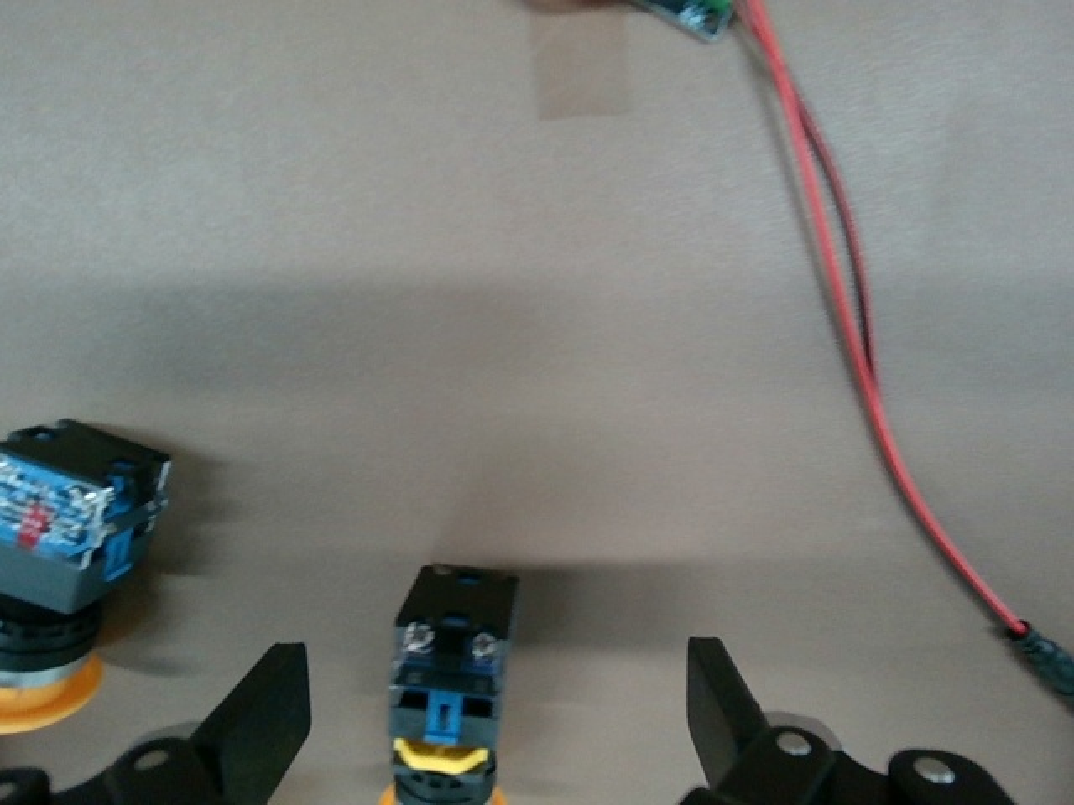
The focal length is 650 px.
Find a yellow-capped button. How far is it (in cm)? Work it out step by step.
Pixel: (450, 663)
Edge pixels: (389, 682), (503, 690)
Size in the image = √((503 − 389)² + (690 − 682)²) = 114 px
Physical size ≈ 2.9 cm
Depth = focal length × physical size / size in the image = 650 × 2.9 / 114 = 16.5 cm
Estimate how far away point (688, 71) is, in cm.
15.9
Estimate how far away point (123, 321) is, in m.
0.18
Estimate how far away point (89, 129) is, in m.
0.17
